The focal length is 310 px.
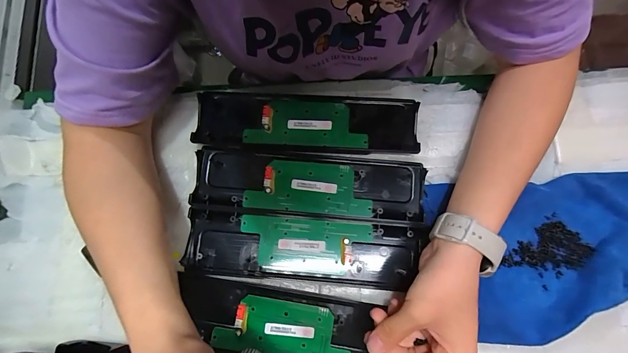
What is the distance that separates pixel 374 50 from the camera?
0.31 meters

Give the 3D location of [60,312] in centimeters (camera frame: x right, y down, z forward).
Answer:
(-26.6, 14.3, 32.2)

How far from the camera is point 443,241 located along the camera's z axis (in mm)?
259

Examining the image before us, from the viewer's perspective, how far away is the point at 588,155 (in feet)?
1.12

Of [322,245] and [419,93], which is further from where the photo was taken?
[419,93]

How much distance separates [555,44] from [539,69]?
0.02m

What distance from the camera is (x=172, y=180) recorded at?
1.129ft

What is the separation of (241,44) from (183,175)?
156mm

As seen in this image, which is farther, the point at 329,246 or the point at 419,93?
the point at 419,93

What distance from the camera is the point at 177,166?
1.144 feet

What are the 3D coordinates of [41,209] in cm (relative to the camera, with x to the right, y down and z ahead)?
(-30.3, 3.6, 34.1)

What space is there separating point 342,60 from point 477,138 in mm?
160

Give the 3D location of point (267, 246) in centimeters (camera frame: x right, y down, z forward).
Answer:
(-4.9, 7.3, 32.2)

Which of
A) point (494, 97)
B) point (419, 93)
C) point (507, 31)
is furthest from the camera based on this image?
point (419, 93)

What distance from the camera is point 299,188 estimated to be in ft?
1.10

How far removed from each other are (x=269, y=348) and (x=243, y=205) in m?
0.14

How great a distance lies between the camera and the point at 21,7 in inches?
15.31

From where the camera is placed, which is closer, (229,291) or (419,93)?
(229,291)

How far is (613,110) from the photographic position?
13.74 inches

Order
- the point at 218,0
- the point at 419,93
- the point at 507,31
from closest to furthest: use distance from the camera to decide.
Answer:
the point at 218,0, the point at 507,31, the point at 419,93

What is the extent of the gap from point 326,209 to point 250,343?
0.502ft

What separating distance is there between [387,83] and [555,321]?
303 mm

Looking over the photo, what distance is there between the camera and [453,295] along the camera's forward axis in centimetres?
24.1
